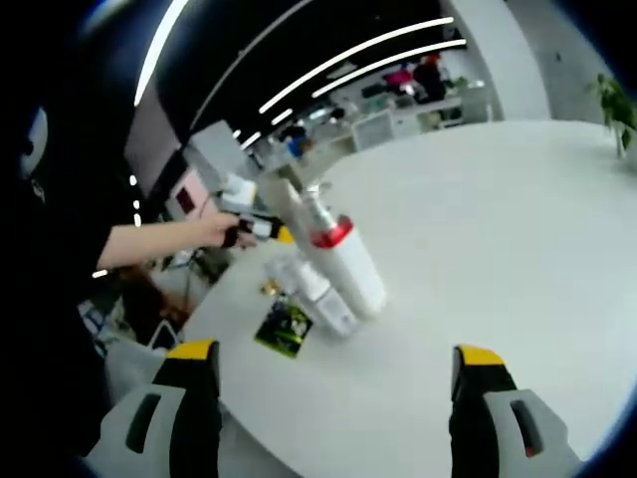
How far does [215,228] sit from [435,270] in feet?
1.269

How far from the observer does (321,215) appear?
0.609 ft

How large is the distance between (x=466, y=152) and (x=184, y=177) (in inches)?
40.34

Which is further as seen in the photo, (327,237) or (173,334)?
(173,334)

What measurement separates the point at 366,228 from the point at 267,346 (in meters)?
0.287

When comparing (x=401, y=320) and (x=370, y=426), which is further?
(x=401, y=320)

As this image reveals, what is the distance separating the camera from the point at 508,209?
254 mm

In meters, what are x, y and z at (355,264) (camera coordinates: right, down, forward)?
(0.024, 0.014, 0.203)

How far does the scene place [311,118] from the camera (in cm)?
432.0

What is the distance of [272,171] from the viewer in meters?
3.314

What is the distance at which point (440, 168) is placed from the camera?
1.568 feet

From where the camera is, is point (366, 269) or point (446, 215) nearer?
point (366, 269)

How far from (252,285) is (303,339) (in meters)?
0.253

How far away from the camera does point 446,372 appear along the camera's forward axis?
0.499 feet

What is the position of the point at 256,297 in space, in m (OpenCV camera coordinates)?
(-0.159, 0.100, 0.424)

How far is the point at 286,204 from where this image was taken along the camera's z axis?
21.1cm

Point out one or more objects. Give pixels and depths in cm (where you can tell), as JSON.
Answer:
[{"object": "tubes", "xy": [325, 299], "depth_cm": 20.6}, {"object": "red ring", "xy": [333, 234]}]

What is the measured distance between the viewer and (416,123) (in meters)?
1.848
